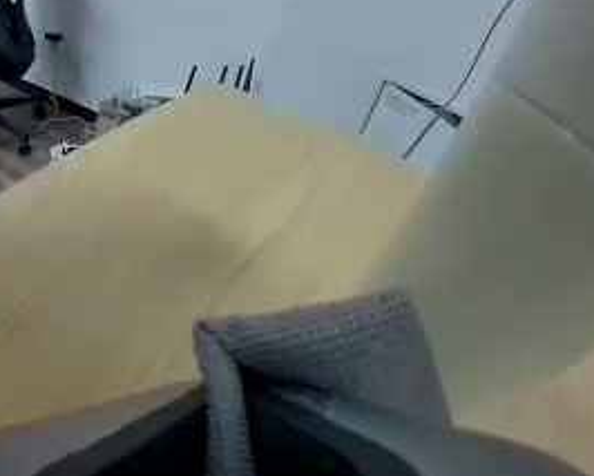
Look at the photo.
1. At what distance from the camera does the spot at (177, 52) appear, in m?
That's 1.070 m.
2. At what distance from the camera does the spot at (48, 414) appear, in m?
0.109 m, roughly.
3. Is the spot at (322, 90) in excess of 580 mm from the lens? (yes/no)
yes
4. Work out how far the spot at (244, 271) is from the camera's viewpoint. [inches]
The depth is 7.8 in.
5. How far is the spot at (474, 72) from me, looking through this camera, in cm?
77.9 cm.
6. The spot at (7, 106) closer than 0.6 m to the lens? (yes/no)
no
